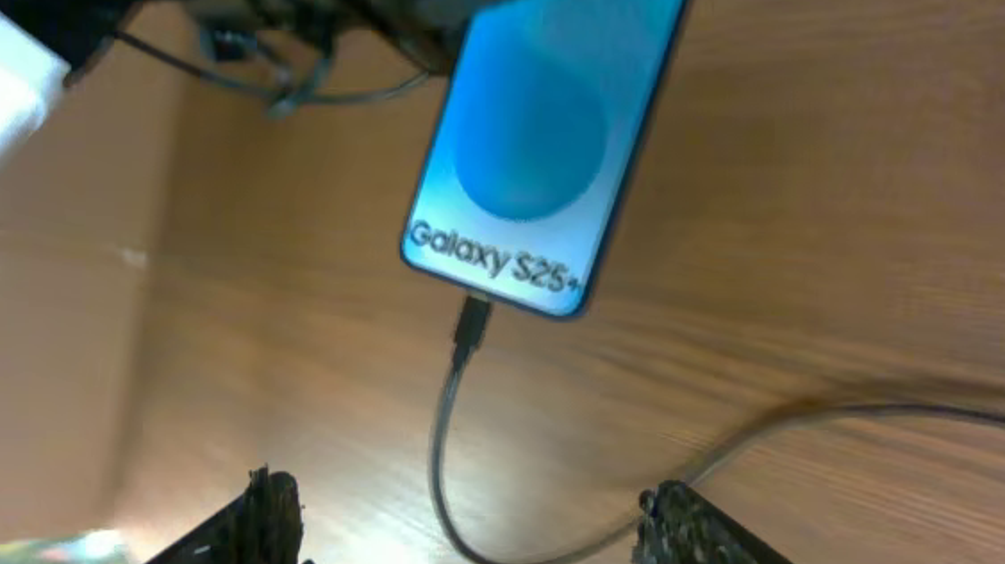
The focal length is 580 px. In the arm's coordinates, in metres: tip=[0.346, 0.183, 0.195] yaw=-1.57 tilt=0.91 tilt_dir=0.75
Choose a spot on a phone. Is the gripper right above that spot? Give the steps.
Phone: at (563, 61)
Going straight down, the gripper lands at: (798, 442)
Gap right in the picture ~ -0.027 m
Gap up in the picture ~ 0.126 m
Picture right, in the arm's axes = (cos(yaw), sin(yaw)) = (cos(-1.57), sin(-1.57)) = (0.001, -1.000)
Picture up, in the arm's axes = (-sin(yaw), cos(yaw)) = (1.000, 0.001)
Move = gap right * picture right + gap up * picture up = -0.027 * (0.001, -1.000) + 0.126 * (1.000, 0.001) = (0.126, 0.027) m
New position = tip + move = (0.346, 0.183) + (0.126, 0.027) = (0.472, 0.210) m
Distance to move = sqrt(0.126**2 + 0.027**2) = 0.129 m
Lined up (within 0.02 m)? 0.129 >= 0.02, so no
